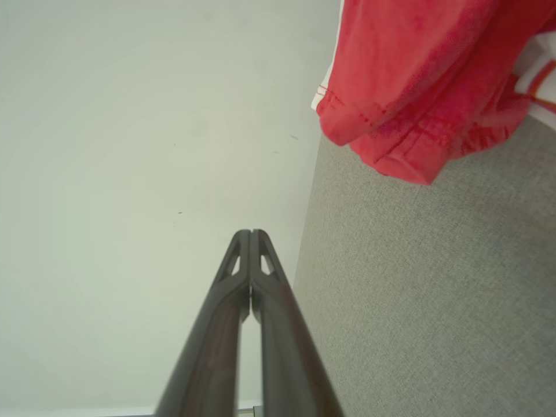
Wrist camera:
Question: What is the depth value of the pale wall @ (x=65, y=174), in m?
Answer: 0.488 meters

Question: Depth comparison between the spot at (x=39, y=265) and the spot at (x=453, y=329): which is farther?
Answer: the spot at (x=39, y=265)

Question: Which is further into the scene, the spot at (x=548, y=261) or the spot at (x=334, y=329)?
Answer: the spot at (x=334, y=329)

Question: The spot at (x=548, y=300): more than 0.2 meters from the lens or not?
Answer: no

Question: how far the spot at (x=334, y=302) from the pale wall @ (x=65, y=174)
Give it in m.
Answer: 0.505 meters

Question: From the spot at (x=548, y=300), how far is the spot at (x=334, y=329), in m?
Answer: 0.247 meters

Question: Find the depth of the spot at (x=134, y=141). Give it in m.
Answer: 0.489 meters

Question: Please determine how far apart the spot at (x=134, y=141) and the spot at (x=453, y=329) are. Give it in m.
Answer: 0.515 meters

